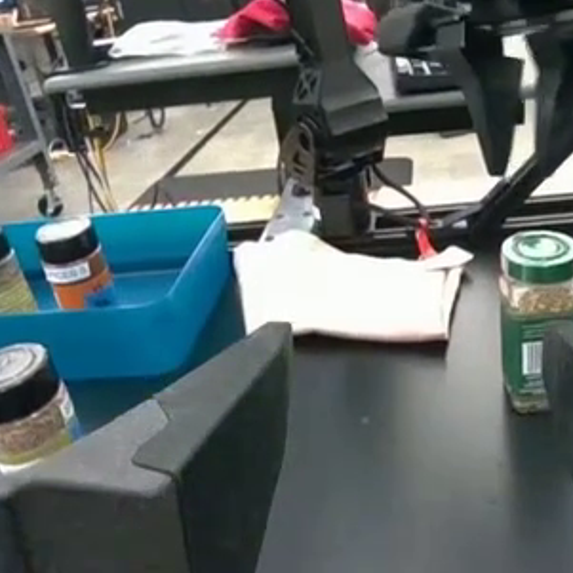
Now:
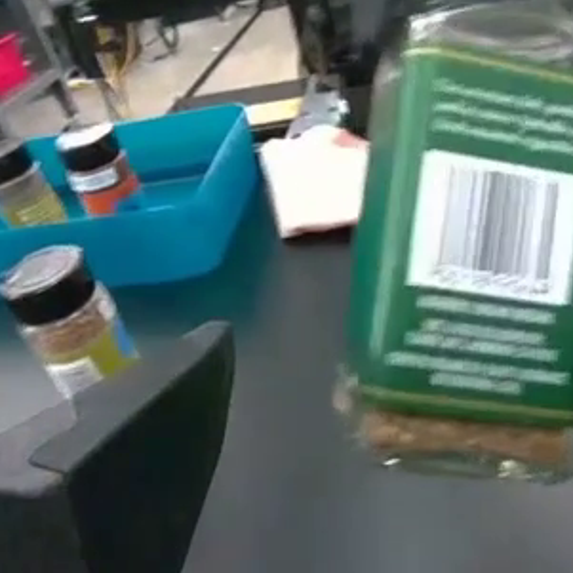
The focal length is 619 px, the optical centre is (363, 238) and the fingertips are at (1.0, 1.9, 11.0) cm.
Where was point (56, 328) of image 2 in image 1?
[14, 427]
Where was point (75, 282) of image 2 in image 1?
[38, 382]
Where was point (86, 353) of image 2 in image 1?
[40, 454]
